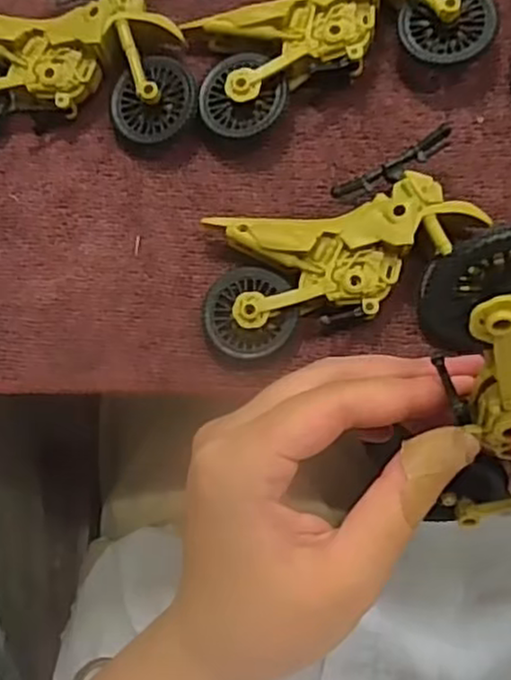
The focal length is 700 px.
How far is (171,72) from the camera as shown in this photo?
0.296 meters

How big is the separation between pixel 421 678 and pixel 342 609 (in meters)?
0.178

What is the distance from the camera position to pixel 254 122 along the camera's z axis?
0.981 ft

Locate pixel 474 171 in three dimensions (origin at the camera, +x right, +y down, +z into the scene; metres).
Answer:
(0.086, -0.066, 0.292)

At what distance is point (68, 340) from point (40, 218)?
0.180 ft

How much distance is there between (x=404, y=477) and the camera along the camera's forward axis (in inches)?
7.94

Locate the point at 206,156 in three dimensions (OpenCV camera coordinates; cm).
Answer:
(-2.1, -7.7, 30.1)

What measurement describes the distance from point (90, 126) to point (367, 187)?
4.78 inches

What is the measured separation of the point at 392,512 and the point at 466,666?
0.688 ft

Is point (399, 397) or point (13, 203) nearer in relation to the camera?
point (399, 397)

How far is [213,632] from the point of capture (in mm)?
205

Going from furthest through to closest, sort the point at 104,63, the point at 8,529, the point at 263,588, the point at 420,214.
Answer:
1. the point at 8,529
2. the point at 104,63
3. the point at 420,214
4. the point at 263,588

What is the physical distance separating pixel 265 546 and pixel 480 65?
217 mm

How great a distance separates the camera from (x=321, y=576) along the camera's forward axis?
19.6 centimetres

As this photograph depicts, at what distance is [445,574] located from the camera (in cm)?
41.0

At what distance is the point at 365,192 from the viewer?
28.3cm

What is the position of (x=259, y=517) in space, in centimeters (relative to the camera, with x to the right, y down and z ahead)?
(0.1, 5.1, 19.7)

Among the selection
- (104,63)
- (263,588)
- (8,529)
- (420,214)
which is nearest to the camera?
(263,588)

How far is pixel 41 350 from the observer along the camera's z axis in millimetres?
287

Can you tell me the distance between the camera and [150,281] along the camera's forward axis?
0.959 ft

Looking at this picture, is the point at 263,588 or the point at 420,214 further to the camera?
the point at 420,214

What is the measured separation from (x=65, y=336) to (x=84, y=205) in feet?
0.188
